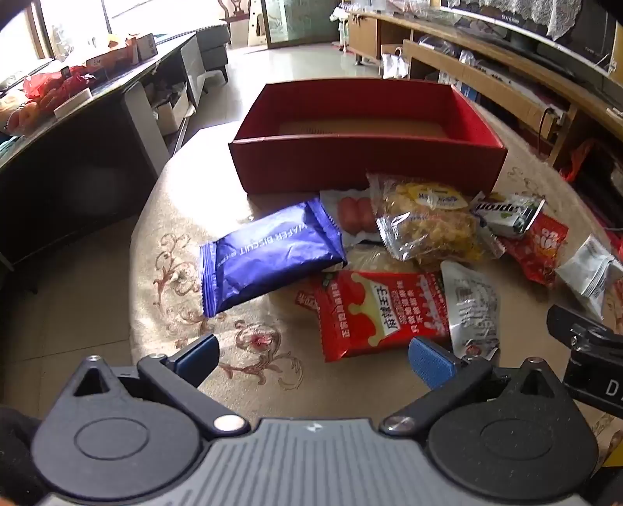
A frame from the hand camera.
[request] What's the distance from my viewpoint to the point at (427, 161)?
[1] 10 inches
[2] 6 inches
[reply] [1]
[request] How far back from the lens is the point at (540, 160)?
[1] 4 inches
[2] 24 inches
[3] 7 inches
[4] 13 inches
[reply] [4]
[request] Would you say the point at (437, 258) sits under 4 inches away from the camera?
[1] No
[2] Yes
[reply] [1]
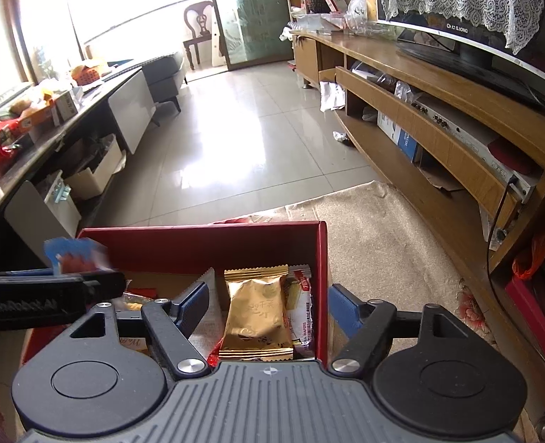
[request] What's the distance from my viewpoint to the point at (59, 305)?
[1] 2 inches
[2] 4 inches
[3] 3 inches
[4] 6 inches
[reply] [3]
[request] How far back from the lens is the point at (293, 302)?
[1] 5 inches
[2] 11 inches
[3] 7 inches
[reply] [3]
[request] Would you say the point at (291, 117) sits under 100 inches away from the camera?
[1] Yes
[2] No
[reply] [1]
